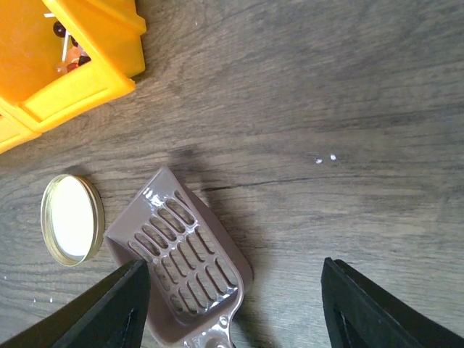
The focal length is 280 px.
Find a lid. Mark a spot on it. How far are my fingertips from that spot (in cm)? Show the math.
Where the fingertips would meet: at (235, 276), depth ≈ 9.5 cm
Lid: at (71, 210), depth ≈ 27.0 cm
Ahead = object depth - fingertip depth = 27.0 - 9.5 = 17.5 cm
Right of the fingertips ≈ -15.5 cm
Down from the fingertips ≈ 0.1 cm
Total distance = sqrt(ahead^2 + right^2 + down^2) = sqrt(17.5^2 + (-15.5)^2 + 0.1^2) = 23.4 cm
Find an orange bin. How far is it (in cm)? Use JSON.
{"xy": [39, 98], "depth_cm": 21.6}
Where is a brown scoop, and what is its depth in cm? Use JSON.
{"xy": [200, 272], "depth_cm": 19.7}
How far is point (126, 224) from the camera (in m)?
0.208
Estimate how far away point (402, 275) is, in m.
0.139
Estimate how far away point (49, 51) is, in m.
0.256
